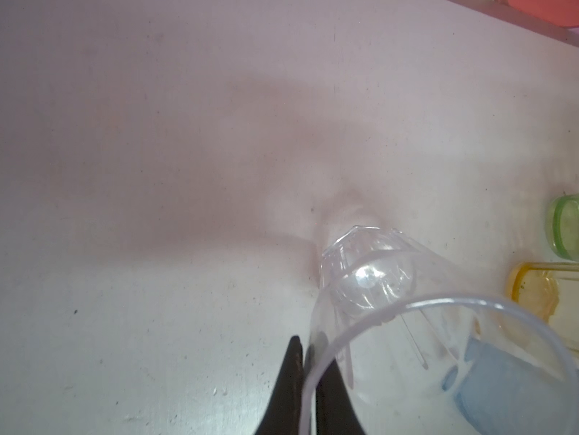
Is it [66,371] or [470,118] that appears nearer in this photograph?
[66,371]

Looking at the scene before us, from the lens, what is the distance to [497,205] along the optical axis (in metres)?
0.203

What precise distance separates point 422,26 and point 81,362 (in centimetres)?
30.5

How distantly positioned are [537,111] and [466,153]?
0.106m

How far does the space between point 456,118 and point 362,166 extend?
0.100 m

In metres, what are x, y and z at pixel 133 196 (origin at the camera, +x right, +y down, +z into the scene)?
(-0.084, -0.011, 0.138)

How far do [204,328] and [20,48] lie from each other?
6.33 inches

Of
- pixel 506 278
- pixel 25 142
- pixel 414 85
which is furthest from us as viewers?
pixel 506 278

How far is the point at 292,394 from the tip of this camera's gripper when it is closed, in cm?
3.0

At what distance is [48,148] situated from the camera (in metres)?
0.130

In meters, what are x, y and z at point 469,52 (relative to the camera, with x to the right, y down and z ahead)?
(0.157, -0.134, 0.199)

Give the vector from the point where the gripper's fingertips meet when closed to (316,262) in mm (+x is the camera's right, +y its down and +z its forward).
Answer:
(12, -22, 67)

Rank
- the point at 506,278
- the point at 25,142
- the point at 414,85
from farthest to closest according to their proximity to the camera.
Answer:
the point at 506,278 → the point at 414,85 → the point at 25,142

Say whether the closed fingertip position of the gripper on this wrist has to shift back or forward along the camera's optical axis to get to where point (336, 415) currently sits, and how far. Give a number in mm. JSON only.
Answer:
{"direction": "back", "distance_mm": 38}

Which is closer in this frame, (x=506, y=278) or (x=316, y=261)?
(x=316, y=261)

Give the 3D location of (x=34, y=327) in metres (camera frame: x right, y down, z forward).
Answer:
(-0.122, 0.049, 0.128)

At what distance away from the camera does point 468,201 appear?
19.4 centimetres

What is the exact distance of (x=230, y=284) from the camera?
14.9 centimetres

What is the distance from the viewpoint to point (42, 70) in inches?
5.11

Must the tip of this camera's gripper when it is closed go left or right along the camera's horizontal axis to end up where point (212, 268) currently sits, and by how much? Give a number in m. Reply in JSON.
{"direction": "left", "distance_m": 0.051}

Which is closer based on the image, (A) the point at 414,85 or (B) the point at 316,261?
(B) the point at 316,261

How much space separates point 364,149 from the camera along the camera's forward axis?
17.2cm

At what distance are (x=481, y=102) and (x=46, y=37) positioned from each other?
0.299 meters

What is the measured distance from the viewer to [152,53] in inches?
5.57

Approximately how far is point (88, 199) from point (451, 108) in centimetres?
25.8

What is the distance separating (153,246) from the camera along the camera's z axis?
0.459 ft

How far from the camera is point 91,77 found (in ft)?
0.442
